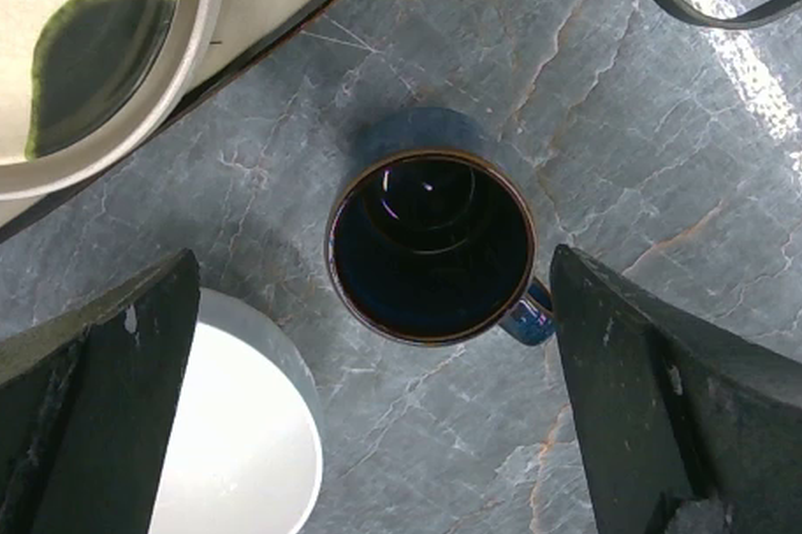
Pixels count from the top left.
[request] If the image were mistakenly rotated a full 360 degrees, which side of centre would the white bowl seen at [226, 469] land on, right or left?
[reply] left
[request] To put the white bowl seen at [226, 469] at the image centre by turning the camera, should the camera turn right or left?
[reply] left
